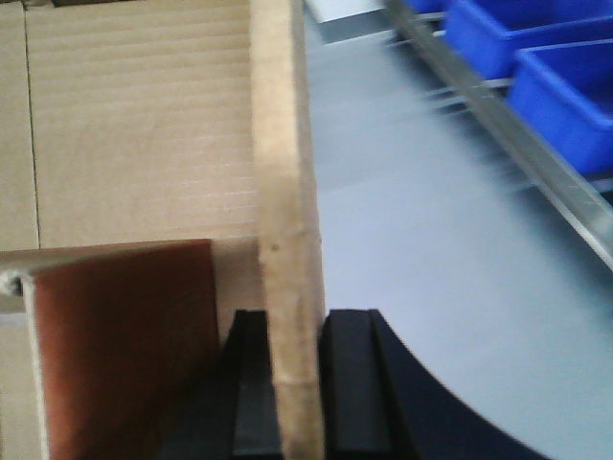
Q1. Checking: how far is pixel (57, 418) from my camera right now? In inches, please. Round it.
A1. 3 inches

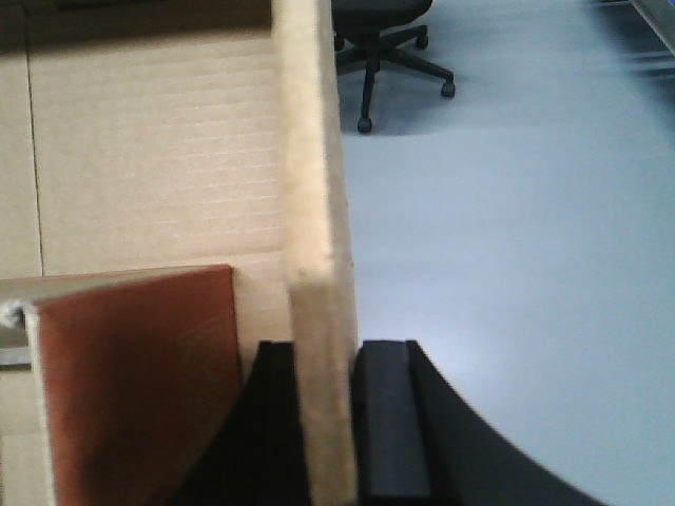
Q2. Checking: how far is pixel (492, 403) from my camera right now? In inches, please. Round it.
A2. 42 inches

